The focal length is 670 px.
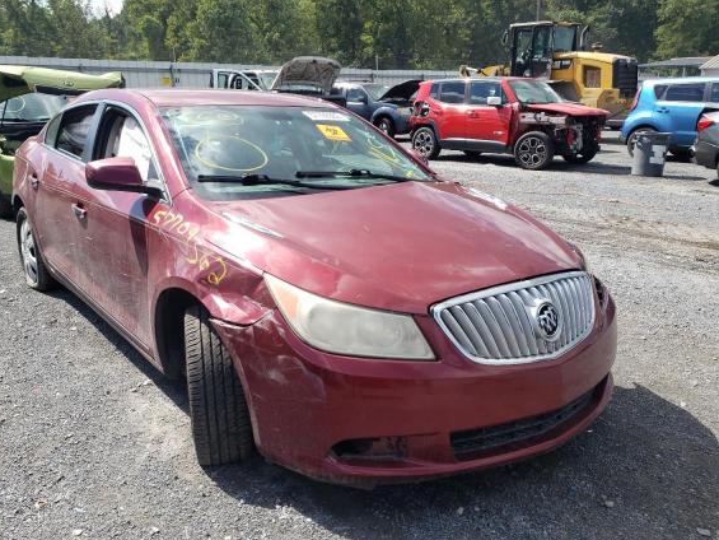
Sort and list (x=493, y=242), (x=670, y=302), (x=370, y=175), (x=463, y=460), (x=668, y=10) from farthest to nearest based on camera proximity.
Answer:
(x=668, y=10), (x=670, y=302), (x=370, y=175), (x=493, y=242), (x=463, y=460)

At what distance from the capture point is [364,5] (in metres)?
58.4

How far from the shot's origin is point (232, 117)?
3.78 metres

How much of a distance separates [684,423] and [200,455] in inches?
97.0

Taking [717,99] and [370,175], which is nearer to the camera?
[370,175]

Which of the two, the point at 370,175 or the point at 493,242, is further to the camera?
the point at 370,175

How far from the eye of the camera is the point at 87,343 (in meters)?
4.45

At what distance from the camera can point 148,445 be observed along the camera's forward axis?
10.6ft

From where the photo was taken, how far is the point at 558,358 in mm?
2614

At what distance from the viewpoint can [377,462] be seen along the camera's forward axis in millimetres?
2472

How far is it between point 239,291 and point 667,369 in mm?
2855

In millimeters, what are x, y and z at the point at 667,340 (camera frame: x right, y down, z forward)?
(2115, 486, 4596)

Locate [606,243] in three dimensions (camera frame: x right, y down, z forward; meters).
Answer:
(2.67, -0.28, 7.25)

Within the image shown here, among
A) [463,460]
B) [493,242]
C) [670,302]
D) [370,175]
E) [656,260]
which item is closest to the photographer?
[463,460]

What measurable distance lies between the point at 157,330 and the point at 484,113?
11917 mm

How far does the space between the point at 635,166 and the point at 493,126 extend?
2.88 metres

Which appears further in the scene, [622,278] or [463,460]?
[622,278]

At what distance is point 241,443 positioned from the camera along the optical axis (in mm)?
2879

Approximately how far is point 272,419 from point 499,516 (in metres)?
1.00

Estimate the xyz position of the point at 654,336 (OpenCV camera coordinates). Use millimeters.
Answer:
(2055, 466, 4658)

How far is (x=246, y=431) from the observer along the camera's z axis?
2.85 m

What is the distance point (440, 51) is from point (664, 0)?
1263 inches

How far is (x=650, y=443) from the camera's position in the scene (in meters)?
3.27
